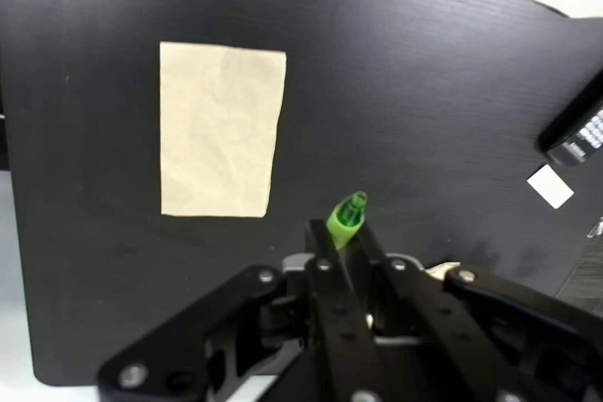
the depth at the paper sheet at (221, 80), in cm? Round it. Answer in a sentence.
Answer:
The range from the camera to the paper sheet at (221, 80) is 35 centimeters.
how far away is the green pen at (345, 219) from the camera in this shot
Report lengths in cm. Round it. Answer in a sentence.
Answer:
The green pen at (345, 219) is at a depth of 15 centimeters.
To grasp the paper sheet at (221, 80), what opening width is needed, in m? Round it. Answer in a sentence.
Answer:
From the image, the width of the paper sheet at (221, 80) is estimated at 0.11 meters.
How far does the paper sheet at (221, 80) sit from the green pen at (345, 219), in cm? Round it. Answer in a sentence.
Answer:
The straight-line distance between the green pen at (345, 219) and the paper sheet at (221, 80) is 24 centimeters.
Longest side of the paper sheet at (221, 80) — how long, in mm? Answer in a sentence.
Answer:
Measured end to end, the paper sheet at (221, 80) is approximately 164 millimeters.
